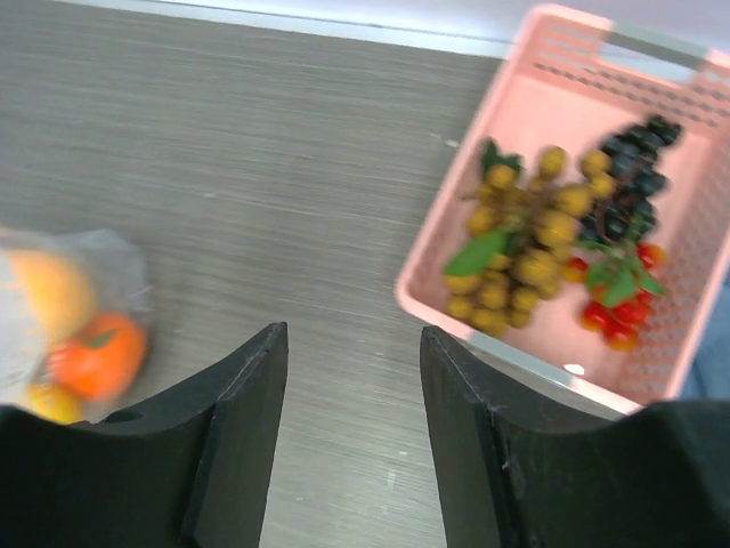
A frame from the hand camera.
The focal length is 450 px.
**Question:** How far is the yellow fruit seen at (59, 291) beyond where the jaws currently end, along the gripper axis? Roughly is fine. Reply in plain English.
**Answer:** To be level with the yellow fruit seen at (59, 291), the gripper must still advance 14 cm.

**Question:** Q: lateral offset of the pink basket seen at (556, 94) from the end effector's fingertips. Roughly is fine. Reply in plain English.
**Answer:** Compared with the fingertips, the pink basket seen at (556, 94) sits off to the side by 20 cm right.

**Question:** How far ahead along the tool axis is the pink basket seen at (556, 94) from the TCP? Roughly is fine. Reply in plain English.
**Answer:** The approach depth from the fingertips to the pink basket seen at (556, 94) is about 35 cm.

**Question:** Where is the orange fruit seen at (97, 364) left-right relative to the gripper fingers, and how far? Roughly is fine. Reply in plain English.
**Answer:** The left/right displacement of the orange fruit seen at (97, 364) relative to the tool tip is 22 cm left.

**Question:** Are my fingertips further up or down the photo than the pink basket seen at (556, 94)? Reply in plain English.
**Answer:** In the photo, the fingertips appear further down.

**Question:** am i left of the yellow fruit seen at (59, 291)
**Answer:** Nope.

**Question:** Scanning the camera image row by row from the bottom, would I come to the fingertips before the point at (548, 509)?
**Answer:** Nope.

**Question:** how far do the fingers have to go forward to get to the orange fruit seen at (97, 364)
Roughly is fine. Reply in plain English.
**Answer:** Moving straight along its axis, the tool tip reaches the level of the orange fruit seen at (97, 364) after 11 cm.

